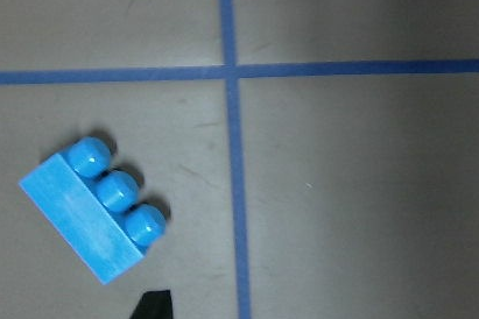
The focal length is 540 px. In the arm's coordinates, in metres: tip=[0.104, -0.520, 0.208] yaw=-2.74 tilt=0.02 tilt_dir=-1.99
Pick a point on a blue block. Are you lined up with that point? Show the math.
Blue block: at (87, 200)
Going straight down, the gripper lands at: (314, 153)
Offset right in the picture ≈ -0.156 m
Offset up in the picture ≈ -0.028 m
Picture right, in the arm's axes = (cos(yaw), sin(yaw)) = (cos(-2.74), sin(-2.74)) = (-0.920, -0.391)
Picture up, in the arm's axes = (-sin(yaw), cos(yaw)) = (0.391, -0.920)
Move = offset right · picture right + offset up · picture up = -0.156 · (-0.920, -0.391) + (-0.028) · (0.391, -0.920) = (0.133, 0.087) m
Target = tip + move = (0.104, -0.520) + (0.133, 0.087) = (0.237, -0.433) m
Length of the move = √(0.133² + 0.087²) = 0.159 m
Lined up (within 0.02 m)? 0.159 ≥ 0.02, so no
